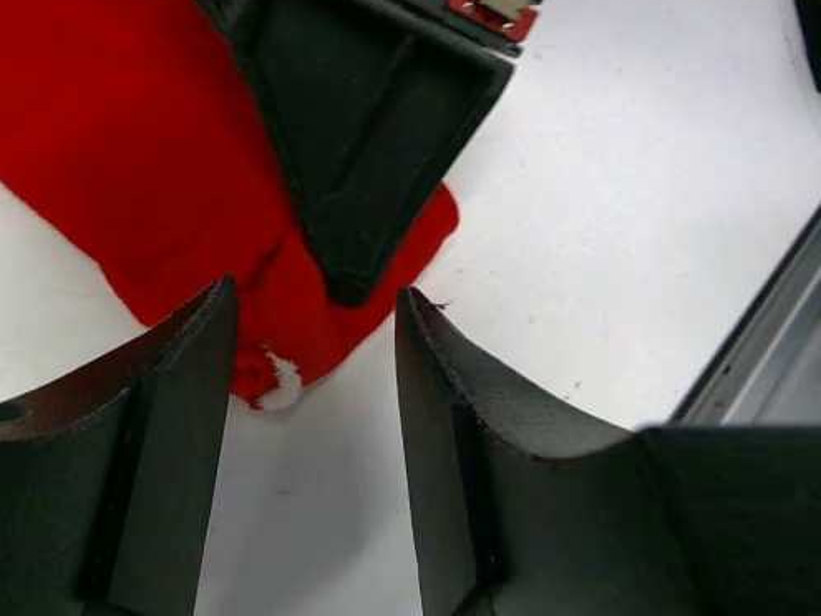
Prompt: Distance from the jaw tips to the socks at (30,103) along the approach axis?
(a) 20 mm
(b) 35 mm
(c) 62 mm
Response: c

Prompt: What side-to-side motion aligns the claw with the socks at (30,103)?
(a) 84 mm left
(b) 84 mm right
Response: a

